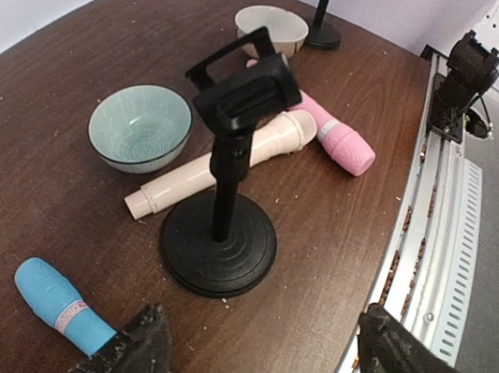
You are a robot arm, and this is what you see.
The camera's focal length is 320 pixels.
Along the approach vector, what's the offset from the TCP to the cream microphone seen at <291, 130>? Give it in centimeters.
27.5 cm.
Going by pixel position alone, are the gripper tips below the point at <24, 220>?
Yes.
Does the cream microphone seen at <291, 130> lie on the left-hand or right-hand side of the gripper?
Right.
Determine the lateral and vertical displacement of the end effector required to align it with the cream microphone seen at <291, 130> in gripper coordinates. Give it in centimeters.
Right: 3.1 cm and down: 3.1 cm.
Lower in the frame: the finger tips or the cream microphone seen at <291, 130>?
The finger tips.
